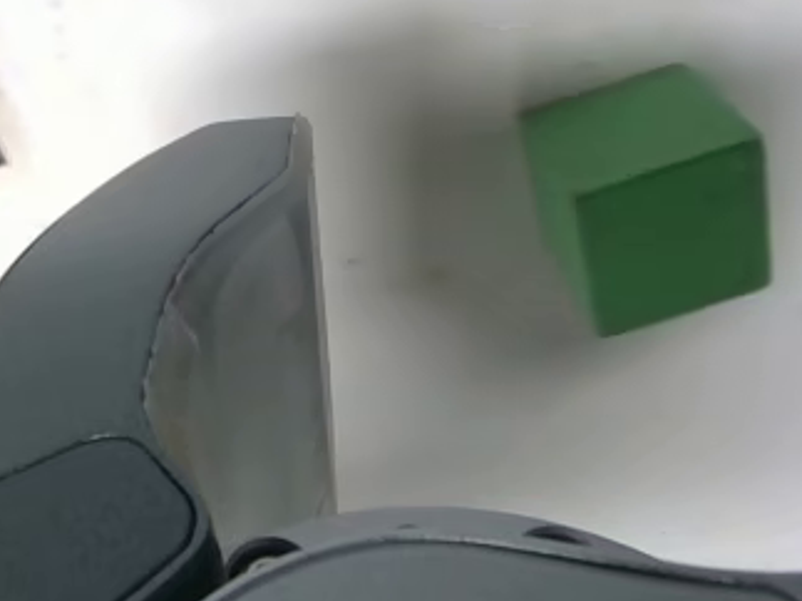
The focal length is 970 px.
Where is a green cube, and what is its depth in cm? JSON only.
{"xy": [646, 167], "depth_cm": 19.6}
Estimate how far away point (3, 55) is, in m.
0.21
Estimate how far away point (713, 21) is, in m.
0.22
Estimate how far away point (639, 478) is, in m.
0.30
